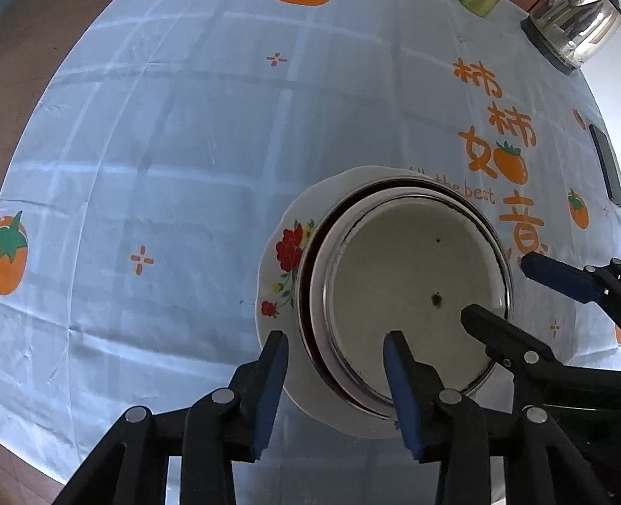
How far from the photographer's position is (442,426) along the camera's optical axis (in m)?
0.064

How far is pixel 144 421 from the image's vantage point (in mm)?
66

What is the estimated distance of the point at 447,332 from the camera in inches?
6.60

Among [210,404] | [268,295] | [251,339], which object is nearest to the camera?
[210,404]

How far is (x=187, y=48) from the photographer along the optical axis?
0.238 m

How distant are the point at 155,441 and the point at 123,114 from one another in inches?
10.55

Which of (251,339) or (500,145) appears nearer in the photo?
(251,339)

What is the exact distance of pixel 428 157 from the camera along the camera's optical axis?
0.251 meters

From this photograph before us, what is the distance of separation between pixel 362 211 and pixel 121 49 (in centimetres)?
33.3

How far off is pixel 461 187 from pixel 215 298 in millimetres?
233

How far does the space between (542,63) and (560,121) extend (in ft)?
0.532

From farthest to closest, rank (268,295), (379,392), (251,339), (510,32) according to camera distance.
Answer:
(510,32), (251,339), (268,295), (379,392)

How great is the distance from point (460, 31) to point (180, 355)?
1.708 ft

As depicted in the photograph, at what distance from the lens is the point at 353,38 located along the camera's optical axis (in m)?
0.269

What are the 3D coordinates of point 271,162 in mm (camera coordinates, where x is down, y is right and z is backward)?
(-71, -32, -227)

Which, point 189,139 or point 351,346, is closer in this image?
point 351,346

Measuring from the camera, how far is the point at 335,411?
16.1 centimetres

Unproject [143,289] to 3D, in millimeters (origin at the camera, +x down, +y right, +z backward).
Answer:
(26, -123, -195)

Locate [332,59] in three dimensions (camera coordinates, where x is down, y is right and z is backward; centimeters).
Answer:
(-19.5, 1.8, -25.8)

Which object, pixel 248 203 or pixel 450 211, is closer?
pixel 450 211

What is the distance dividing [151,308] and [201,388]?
68 millimetres

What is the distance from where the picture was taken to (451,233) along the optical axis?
0.155 metres

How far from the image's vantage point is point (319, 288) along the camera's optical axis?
12.5cm
